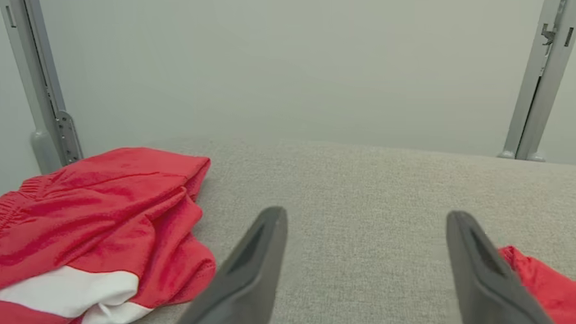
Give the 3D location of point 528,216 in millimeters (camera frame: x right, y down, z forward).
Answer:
(226, 50, 344)

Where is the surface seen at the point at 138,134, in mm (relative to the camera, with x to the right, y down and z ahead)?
(-333, -60, 972)

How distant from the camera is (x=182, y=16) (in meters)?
0.84

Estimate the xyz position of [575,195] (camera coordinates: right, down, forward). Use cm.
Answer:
(30.5, 3.4, 38.1)

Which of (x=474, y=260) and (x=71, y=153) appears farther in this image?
(x=71, y=153)

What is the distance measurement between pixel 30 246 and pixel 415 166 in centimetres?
35.7

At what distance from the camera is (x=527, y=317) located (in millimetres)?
66

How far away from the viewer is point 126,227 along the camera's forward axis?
0.943ft

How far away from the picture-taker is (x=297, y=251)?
308 mm

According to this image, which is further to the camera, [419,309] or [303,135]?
[303,135]

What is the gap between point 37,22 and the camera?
0.89 meters

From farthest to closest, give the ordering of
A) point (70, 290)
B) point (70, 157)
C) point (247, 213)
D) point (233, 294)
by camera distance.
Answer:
point (70, 157) > point (247, 213) > point (70, 290) > point (233, 294)

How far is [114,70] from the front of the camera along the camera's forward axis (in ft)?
3.01

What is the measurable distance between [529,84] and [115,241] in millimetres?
805

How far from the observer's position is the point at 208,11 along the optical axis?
83.1cm

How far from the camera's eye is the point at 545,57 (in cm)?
74.2

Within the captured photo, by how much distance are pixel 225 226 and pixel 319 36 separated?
1.856ft

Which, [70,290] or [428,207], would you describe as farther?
[428,207]

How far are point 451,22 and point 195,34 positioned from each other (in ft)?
1.65

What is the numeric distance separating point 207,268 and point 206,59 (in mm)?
667

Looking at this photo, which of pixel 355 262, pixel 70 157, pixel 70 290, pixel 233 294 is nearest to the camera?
pixel 233 294

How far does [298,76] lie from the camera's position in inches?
33.47

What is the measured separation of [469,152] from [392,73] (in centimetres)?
24.7
